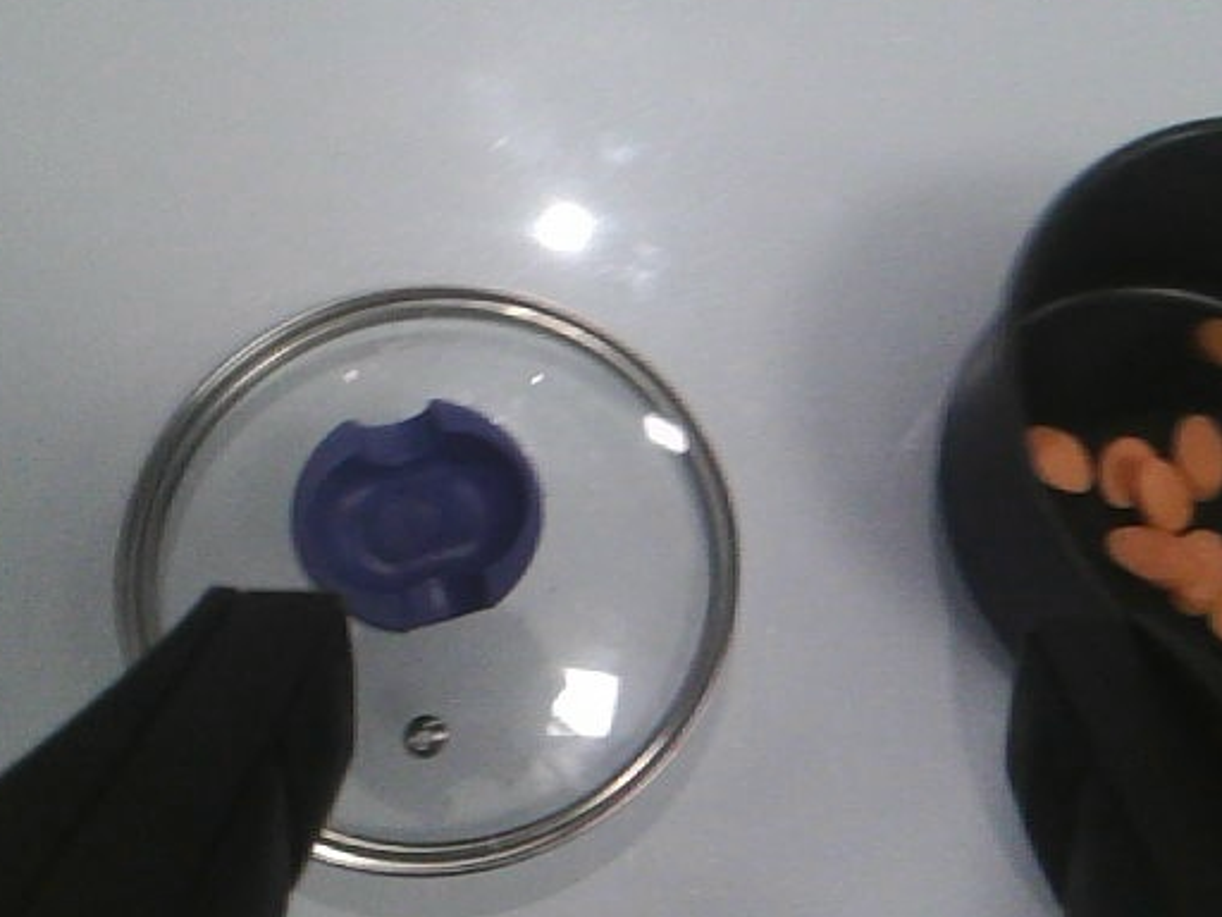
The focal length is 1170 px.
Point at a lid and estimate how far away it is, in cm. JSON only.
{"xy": [454, 459], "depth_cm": 29.8}
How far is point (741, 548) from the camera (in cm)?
35.2
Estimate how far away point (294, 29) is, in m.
0.406
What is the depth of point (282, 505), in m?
0.346
